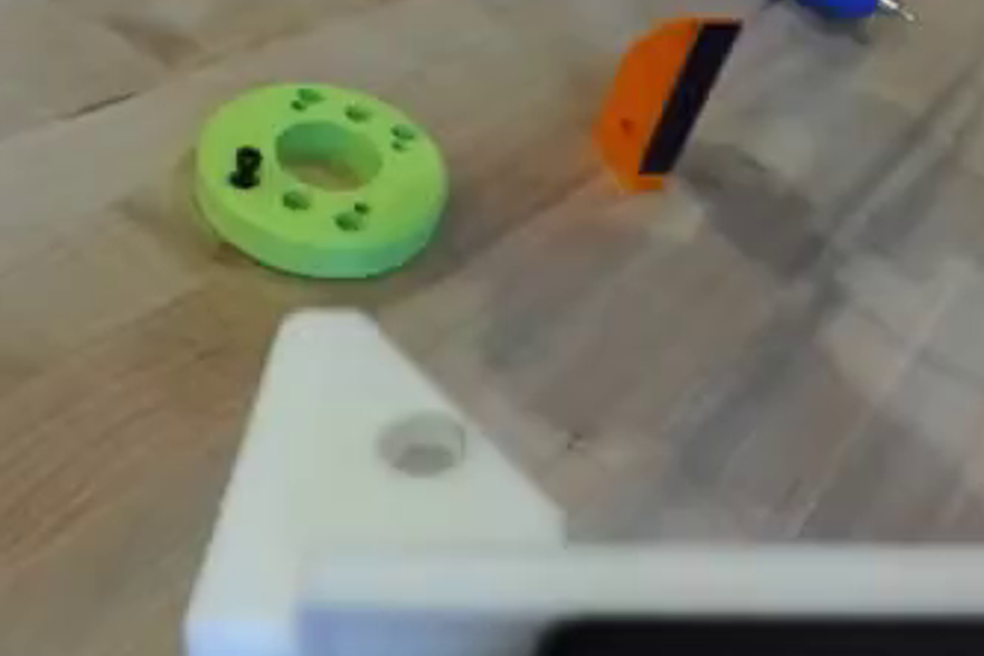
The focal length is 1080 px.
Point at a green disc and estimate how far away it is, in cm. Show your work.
Location: (320, 178)
Opposite edges: (196, 180), (444, 180)
Size in the image = 444 - 196 = 248 px
Real size ≈ 8.6 cm
Depth = focal length * real size / size in the image = 1080 * 8.6 / 248 = 37.5 cm
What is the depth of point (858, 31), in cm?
65.9
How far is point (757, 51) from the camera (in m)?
0.59
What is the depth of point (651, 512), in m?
0.33
